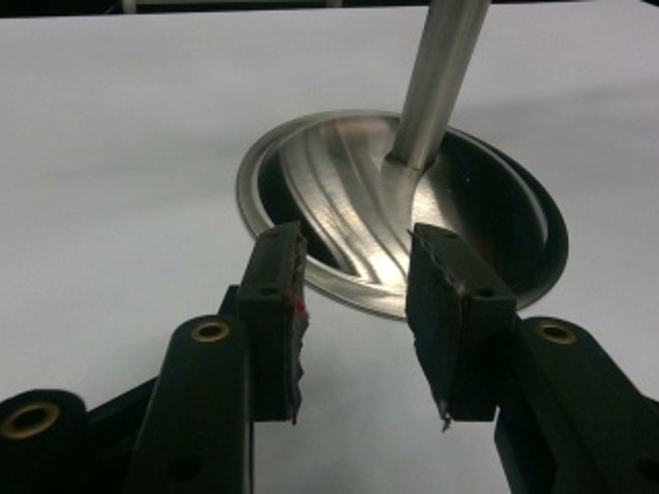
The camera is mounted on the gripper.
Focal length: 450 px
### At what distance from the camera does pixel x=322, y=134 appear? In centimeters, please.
Maybe 22.1 cm.

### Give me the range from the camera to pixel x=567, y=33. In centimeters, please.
Looks like 43.2 cm.

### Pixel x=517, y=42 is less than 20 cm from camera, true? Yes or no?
No

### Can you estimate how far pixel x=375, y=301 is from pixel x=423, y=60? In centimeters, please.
Roughly 8.8 cm in a straight line.

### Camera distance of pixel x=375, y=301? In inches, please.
Estimated at 6.1 in.

